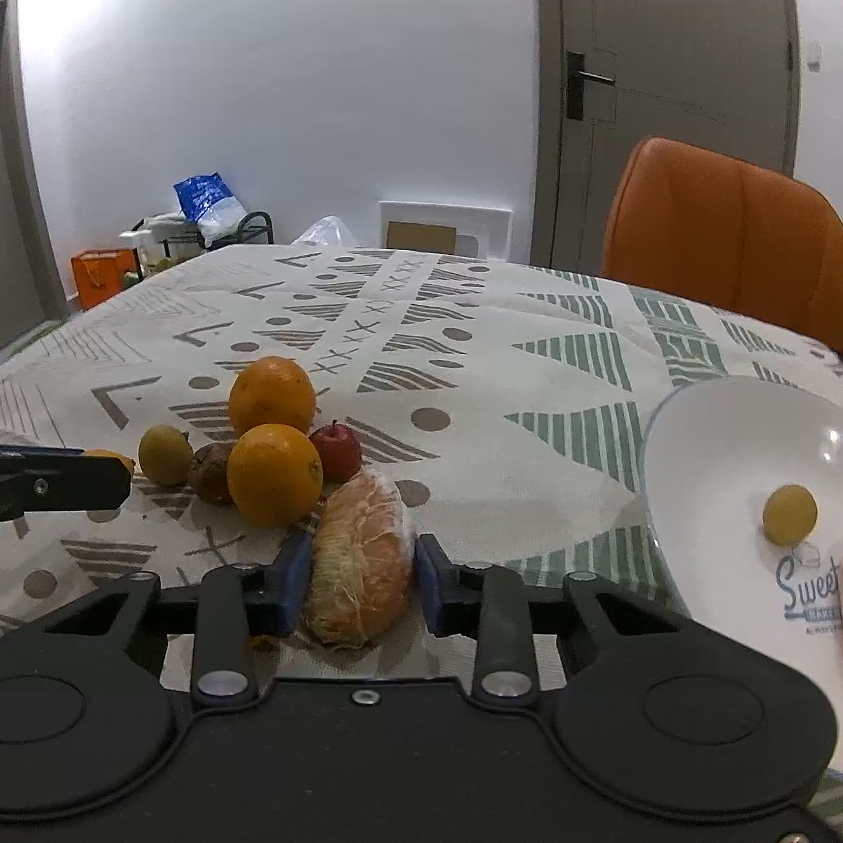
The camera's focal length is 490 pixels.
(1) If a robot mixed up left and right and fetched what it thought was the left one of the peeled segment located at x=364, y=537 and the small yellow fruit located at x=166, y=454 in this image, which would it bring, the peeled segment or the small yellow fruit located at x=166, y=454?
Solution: the peeled segment
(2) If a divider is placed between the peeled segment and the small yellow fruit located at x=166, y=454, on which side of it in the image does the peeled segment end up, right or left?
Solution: right
